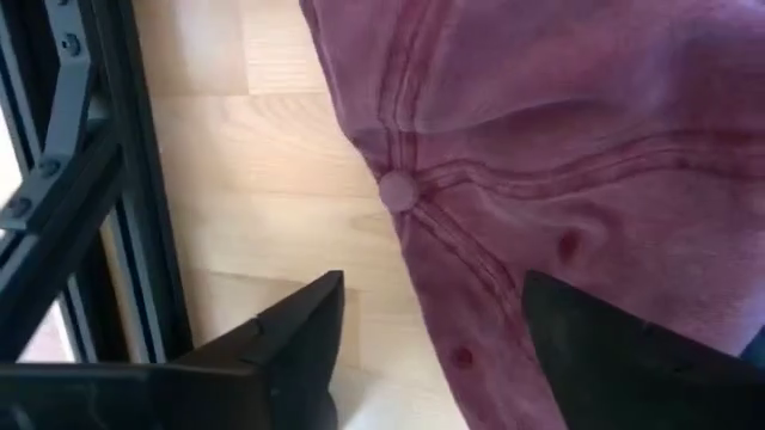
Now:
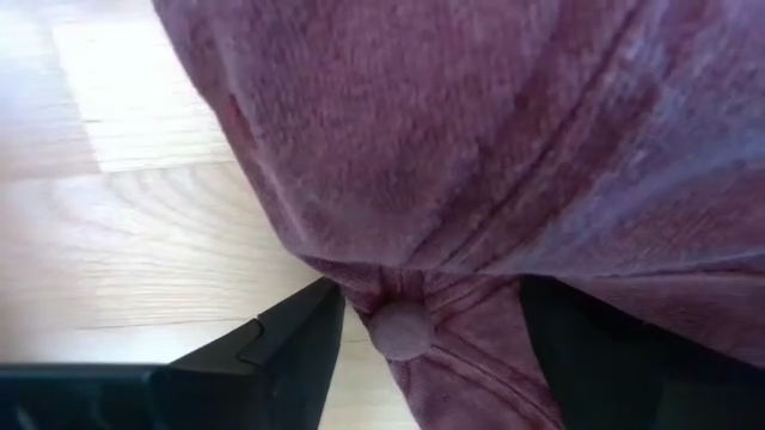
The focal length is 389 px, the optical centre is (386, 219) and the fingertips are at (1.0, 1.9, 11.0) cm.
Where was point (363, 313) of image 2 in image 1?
[377, 177]
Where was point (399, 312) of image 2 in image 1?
[396, 176]
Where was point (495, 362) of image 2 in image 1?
[465, 235]
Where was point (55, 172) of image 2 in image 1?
[225, 91]
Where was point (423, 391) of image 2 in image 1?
[411, 239]
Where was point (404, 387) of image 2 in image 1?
[398, 232]
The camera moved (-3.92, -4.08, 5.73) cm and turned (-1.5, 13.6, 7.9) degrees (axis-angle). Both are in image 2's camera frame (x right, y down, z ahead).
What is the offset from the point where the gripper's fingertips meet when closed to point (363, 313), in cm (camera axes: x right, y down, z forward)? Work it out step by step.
Match in image 1: (377, 177)
Lens distortion: small
With the camera's turn undone = (377, 177) rotated by (1.5, -13.6, -7.9) degrees = (276, 173)
Shift in y = 173 − 313 = -140 px
Pixels from centre = 173 − 219 = -46 px
Depth = (focal length × move down − pixels from centre × move ahead) ÷ shift = (389 × (-4.08) − (-46) × 5.73) ÷ (-140) = (-1587.12 − (-263.58)) ÷ (-140) = -1323.54 ÷ (-140) = 9.5 cm
Right of the camera = (x − centre x) × depth ÷ focal length = (363 − 386) × 9.5 ÷ 389 = -0.6 cm
Down from the camera = (y − centre y) × depth ÷ focal length = (313 − 219) × 9.5 ÷ 389 = 2.3 cm
Offset = (right, down, depth) − fingertips = (-0.6, 2.3, 9.5) − (1.0, 1.9, 11.0) = (-1.6, 0.4, -1.5) cm
Between the fingers? yes
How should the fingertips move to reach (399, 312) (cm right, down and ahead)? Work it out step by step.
Match in image 1: (396, 176)
Lens distortion: small
With the camera's turn undone = (396, 176) rotated by (1.5, -13.6, -7.9) degrees = (296, 170)
Shift in y = 170 − 312 = -142 px
Pixels from centre = 170 − 219 = -49 px
Depth = (focal length × move down − pixels from centre × move ahead) ÷ shift = (389 × (-4.08) − (-49) × 5.73) ÷ (-142) = (-1587.12 − (-280.77)) ÷ (-142) = -1306.35 ÷ (-142) = 9.2 cm
Right of the camera = (x − centre x) × depth ÷ focal length = (399 − 386) × 9.2 ÷ 389 = 0.3 cm
Down from the camera = (y − centre y) × depth ÷ focal length = (312 − 219) × 9.2 ÷ 389 = 2.2 cm
Offset = (right, down, depth) − fingertips = (0.3, 2.2, 9.2) − (1.0, 1.9, 11.0) = (-0.7, 0.3, -1.8) cm
Between the fingers? yes
